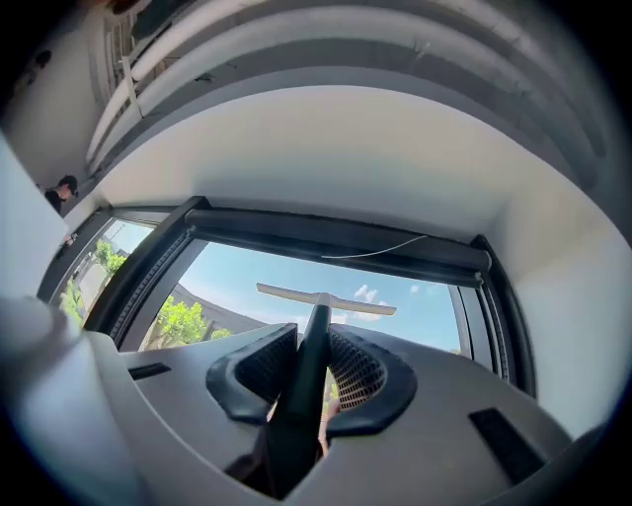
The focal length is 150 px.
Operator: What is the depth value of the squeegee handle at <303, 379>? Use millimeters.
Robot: Approximately 71 millimeters.
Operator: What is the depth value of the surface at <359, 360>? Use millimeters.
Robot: Approximately 67 millimeters.
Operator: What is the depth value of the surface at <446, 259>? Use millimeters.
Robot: Approximately 259 millimeters.
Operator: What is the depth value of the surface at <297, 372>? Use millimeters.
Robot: Approximately 77 millimeters.
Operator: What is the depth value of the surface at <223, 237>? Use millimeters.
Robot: Approximately 336 millimeters.
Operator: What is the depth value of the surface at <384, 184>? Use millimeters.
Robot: Approximately 295 millimeters.
